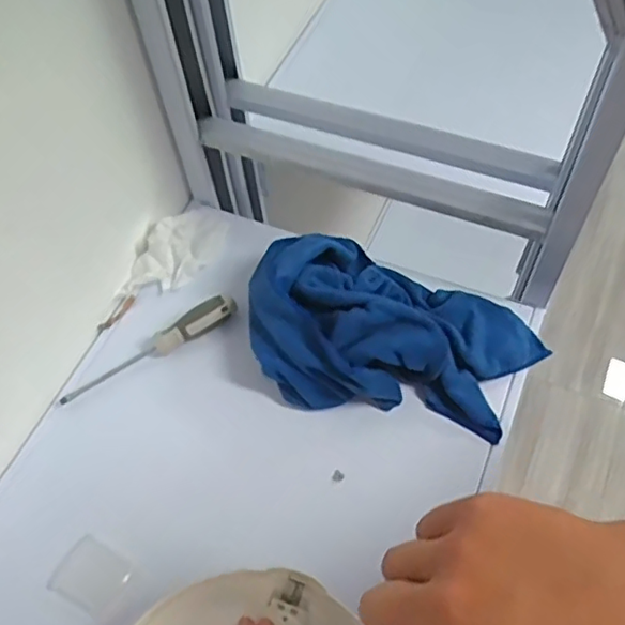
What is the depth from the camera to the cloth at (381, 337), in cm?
58.6
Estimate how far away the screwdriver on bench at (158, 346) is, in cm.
62.4
